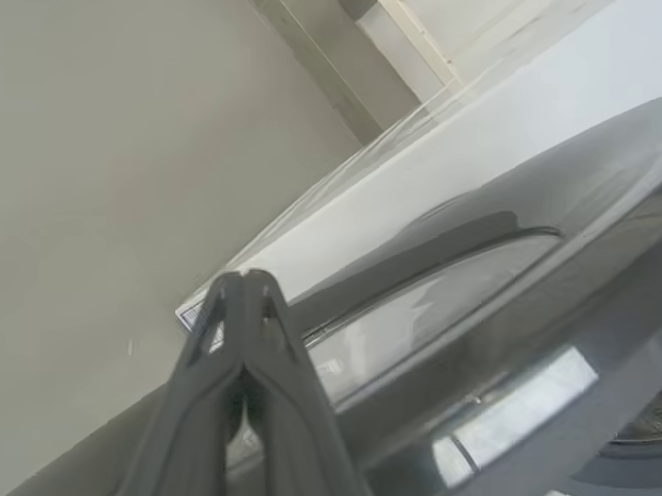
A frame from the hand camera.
> Quick one: depth of the spot at pixel (x=36, y=212) in mm? No need to be exact. Leave out the unit.
732
> Please compute the straight-line distance between the spot at pixel (x=27, y=344) and the spot at pixel (x=37, y=400). Answer in mm. No need to be exact. Leave out the unit.
76
> Compute the depth of the spot at pixel (x=37, y=400) in camera coordinates. Answer in mm. No need to be exact. Leave out the unit.
650
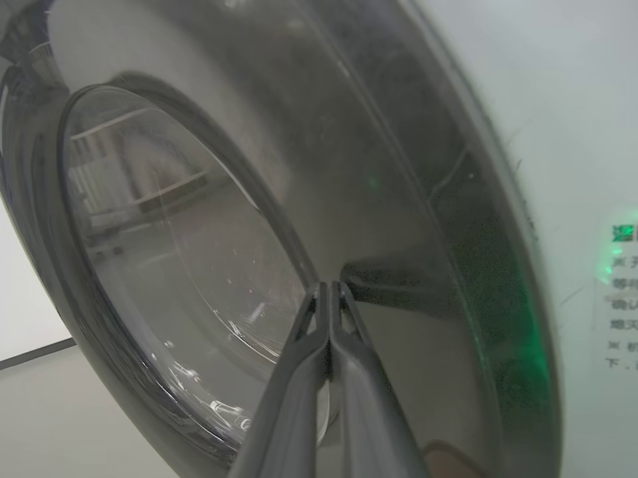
> Quick one: depth of the spot at pixel (x=605, y=162) in mm? No need to be exact. Leave out the unit.
82
> Please compute the straight-line distance between the spot at pixel (x=511, y=99) and the spot at pixel (x=637, y=274). Answer in mm. No need to be exact. Leave out the unit.
60
> Compute the depth of the spot at pixel (x=555, y=190) in camera coordinates. Answer in mm. No need to be exact. Leave out the unit.
91
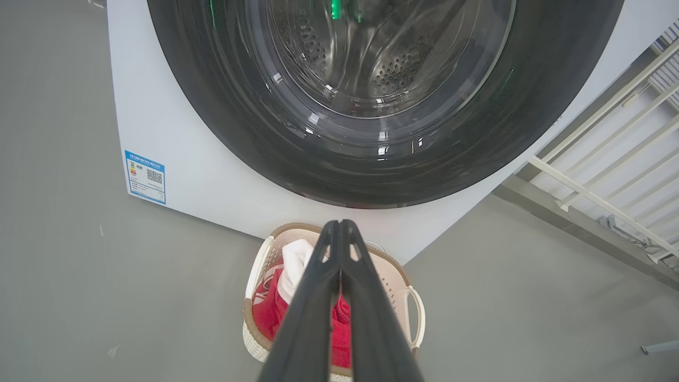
> Quick one: depth of the spot at pixel (x=368, y=204) in mm? No need to be exact. Leave out the unit.
441
> Please compute the straight-line distance between the spot at pixel (x=443, y=264) and the spot at pixel (x=539, y=268). Answer in mm. No need to be exact. Leave out the unit.
562
> Compute the depth of the spot at pixel (x=539, y=268) in camera coordinates. Answer in mm. No need to be exact. Leave out the unit.
1054
